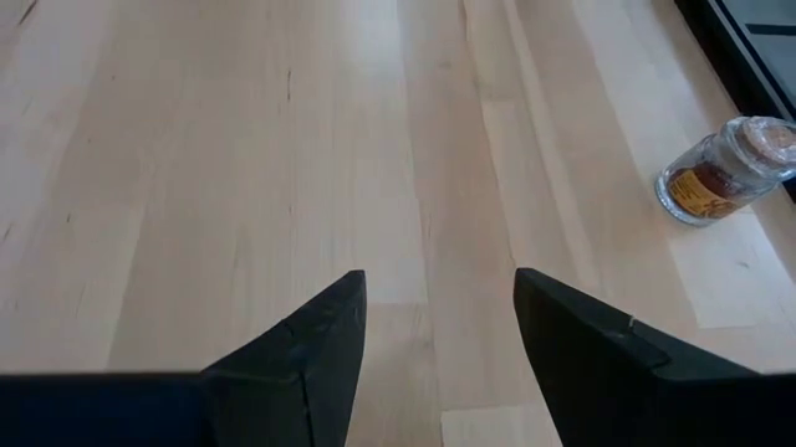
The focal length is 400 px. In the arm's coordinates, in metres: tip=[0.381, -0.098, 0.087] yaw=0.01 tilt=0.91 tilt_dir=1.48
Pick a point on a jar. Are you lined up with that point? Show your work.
Jar: pixel (739, 162)
Spot straight below the gripper: (397, 362)
Error right in the image: about 0.170 m
Error up in the image: about 0.091 m
Image right, in the arm's axes = (cos(yaw), sin(yaw)) = (cos(0.01), sin(0.01)) = (1.000, 0.010)
Image up, in the arm's axes = (-sin(yaw), cos(yaw)) = (-0.010, 1.000)
Move = error right * image right + error up * image up = 0.170 * (1.000, 0.010) + 0.091 * (-0.010, 1.000) = (0.169, 0.093) m
Target = tip + move = (0.381, -0.098) + (0.169, 0.093) = (0.550, -0.005) m
Distance to move = sqrt(0.169^2 + 0.093^2) = 0.193 m
Lined up (within 0.02 m)? 0.193 >= 0.02, so no
